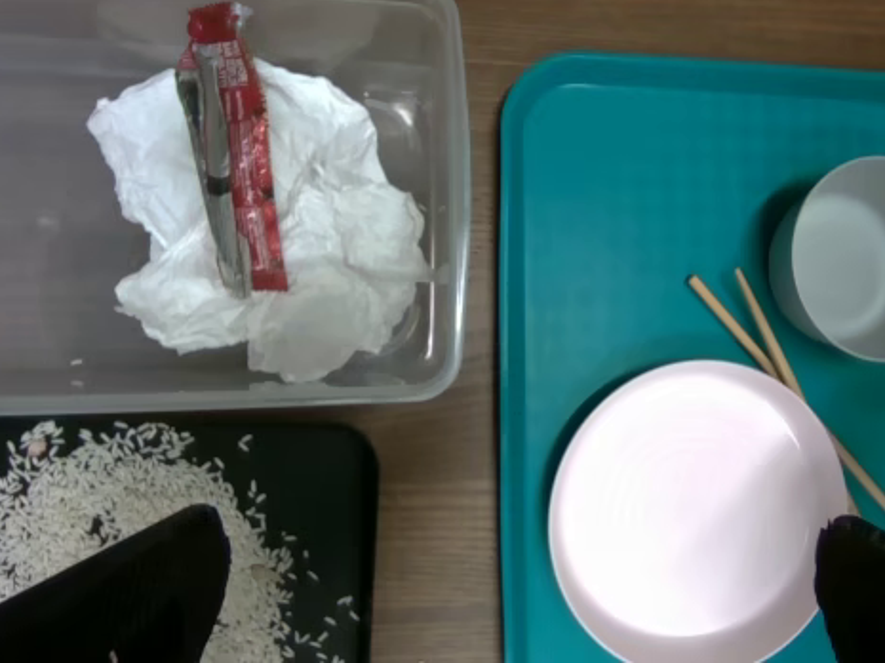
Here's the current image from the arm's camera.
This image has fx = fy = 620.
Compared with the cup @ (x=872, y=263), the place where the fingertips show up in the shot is lower.
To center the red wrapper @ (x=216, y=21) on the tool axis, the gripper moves 0.127 m to the left and 0.072 m up.
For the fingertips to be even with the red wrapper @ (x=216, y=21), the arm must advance 0.210 m.
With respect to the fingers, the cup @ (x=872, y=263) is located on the right.
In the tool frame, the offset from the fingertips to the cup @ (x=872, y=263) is 0.228 m to the right, 0.071 m down and 0.310 m forward.
